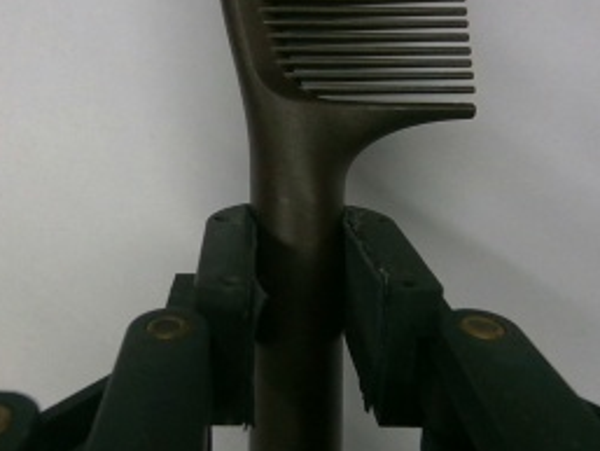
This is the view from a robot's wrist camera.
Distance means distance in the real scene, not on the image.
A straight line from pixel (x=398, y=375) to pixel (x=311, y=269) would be 23 mm long.
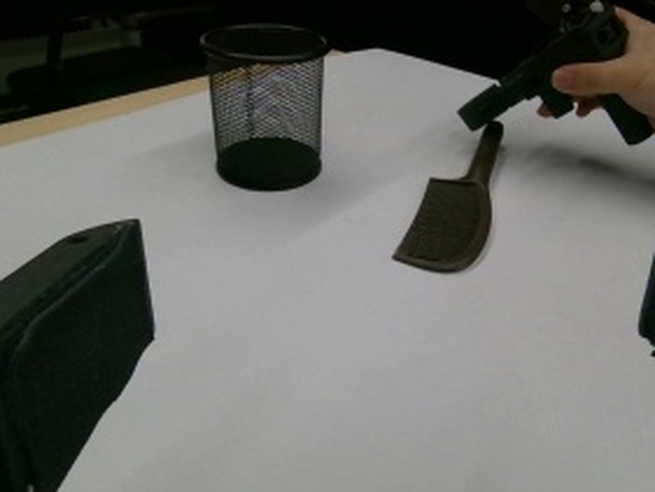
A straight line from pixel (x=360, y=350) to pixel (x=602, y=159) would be 340 mm long.
